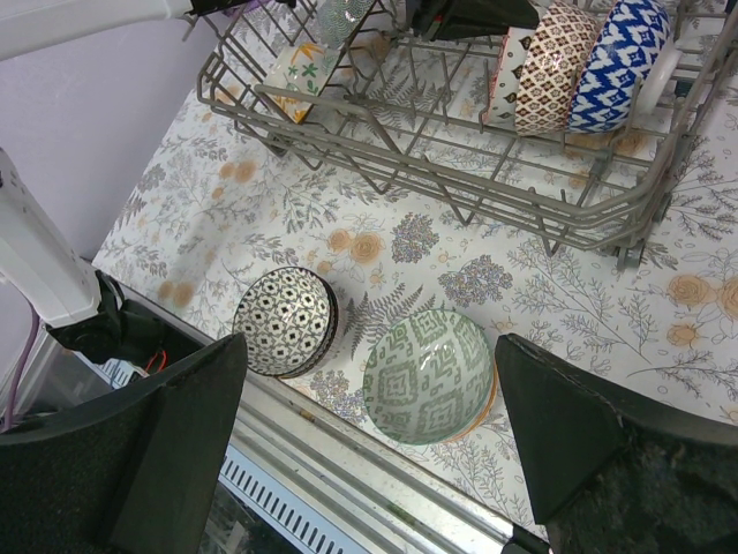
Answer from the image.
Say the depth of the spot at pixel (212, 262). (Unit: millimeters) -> 635mm
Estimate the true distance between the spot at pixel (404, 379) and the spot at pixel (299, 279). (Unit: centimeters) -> 14.7cm
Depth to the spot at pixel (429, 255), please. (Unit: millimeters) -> 490mm
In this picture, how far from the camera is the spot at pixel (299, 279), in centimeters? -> 46.6cm
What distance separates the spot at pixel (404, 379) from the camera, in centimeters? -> 42.2cm
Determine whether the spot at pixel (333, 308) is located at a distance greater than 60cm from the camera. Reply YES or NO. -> NO
